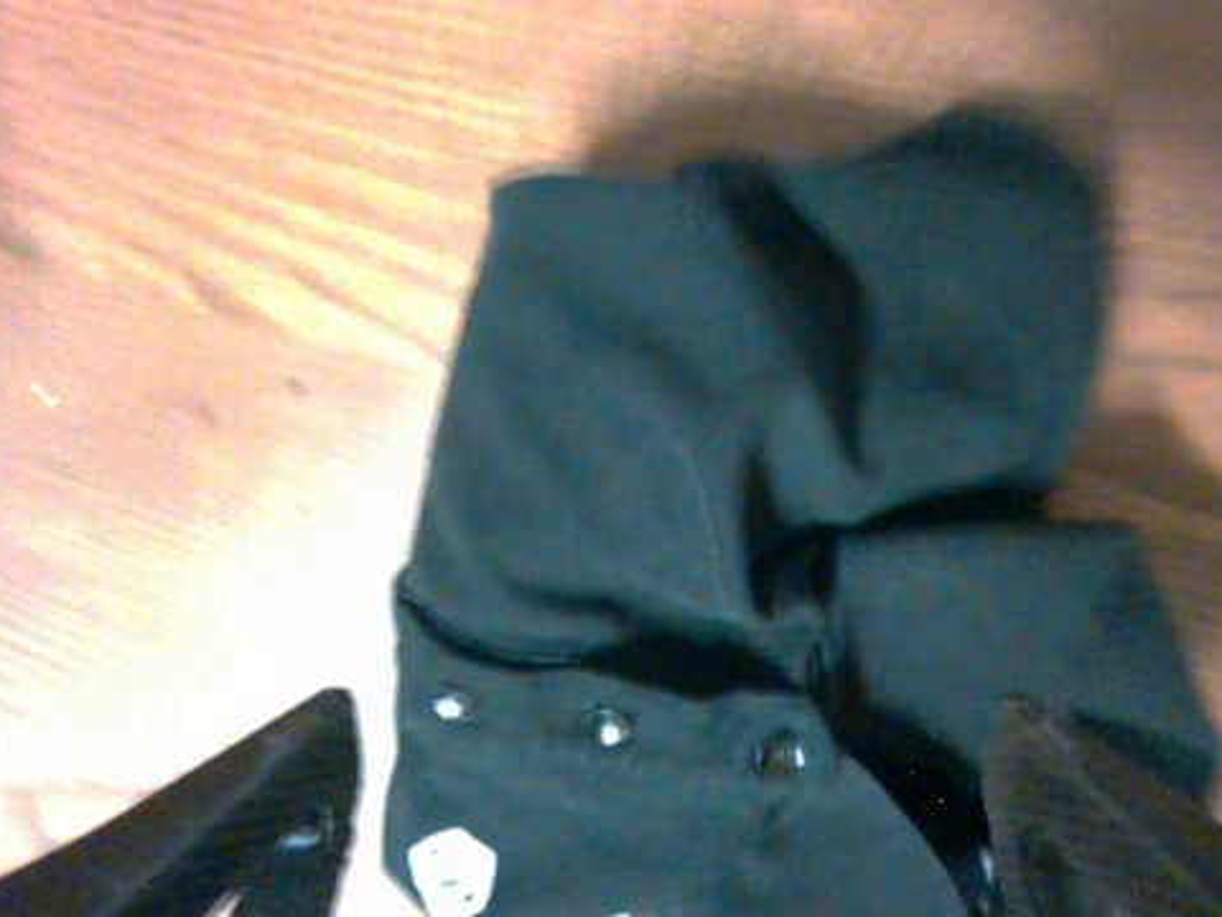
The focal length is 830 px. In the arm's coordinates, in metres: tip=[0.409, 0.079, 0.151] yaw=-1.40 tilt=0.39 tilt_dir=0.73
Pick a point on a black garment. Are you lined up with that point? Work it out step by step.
Black garment: pixel (742, 556)
Where the gripper would land: (769, 562)
Offset right in the picture ≈ -0.006 m
Offset up in the picture ≈ 0.003 m
Picture right, in the arm's axes = (cos(yaw), sin(yaw)) = (cos(-1.40), sin(-1.40)) = (0.170, -0.985)
Picture up, in the arm's axes = (-sin(yaw), cos(yaw)) = (0.985, 0.170)
Move = offset right * picture right + offset up * picture up = -0.006 * (0.170, -0.985) + 0.003 * (0.985, 0.170) = (0.002, 0.006) m
Target = tip + move = (0.409, 0.079) + (0.002, 0.006) = (0.411, 0.085) m
Length of the move = sqrt(0.002^2 + 0.006^2) = 0.006 m
Lined up (within 0.02 m)? 0.006 < 0.02, so yes
